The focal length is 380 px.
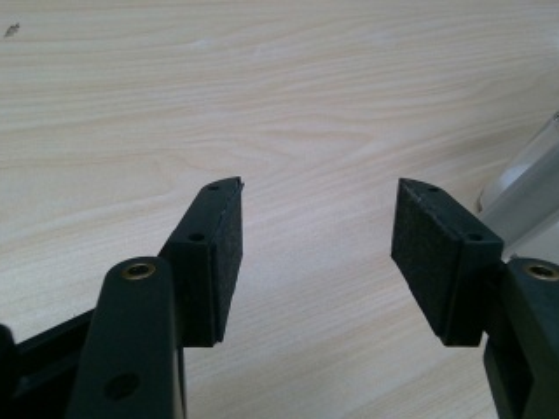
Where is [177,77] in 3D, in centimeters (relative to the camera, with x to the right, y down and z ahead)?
(-6.5, -8.4, 24.4)

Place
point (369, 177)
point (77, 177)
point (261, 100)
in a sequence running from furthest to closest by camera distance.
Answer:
point (261, 100) > point (369, 177) > point (77, 177)

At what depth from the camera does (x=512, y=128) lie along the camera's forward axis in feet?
0.90

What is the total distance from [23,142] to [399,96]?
23.5 cm

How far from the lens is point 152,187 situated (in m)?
0.19

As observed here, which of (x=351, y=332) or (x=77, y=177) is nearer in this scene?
(x=351, y=332)

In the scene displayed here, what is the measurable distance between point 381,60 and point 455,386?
23.8 centimetres

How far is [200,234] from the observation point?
0.271ft

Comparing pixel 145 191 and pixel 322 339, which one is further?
pixel 145 191

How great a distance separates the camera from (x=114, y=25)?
265 millimetres

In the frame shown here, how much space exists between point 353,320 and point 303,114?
5.29 inches

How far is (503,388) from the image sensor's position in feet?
0.21

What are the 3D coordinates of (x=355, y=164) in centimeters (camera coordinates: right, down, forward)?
(4.6, -2.7, 22.5)

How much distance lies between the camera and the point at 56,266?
163mm

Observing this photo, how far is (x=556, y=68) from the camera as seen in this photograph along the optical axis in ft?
1.12

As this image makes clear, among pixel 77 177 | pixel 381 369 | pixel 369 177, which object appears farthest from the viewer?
pixel 369 177

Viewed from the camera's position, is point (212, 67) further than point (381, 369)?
Yes

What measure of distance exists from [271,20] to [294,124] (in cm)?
12.0

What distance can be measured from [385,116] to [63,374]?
238 millimetres

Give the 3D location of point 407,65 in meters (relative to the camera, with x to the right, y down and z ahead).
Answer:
(0.103, -0.115, 0.298)

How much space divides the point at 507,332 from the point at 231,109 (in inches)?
7.86

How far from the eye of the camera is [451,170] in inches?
9.30

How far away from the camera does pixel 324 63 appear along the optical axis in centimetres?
28.0
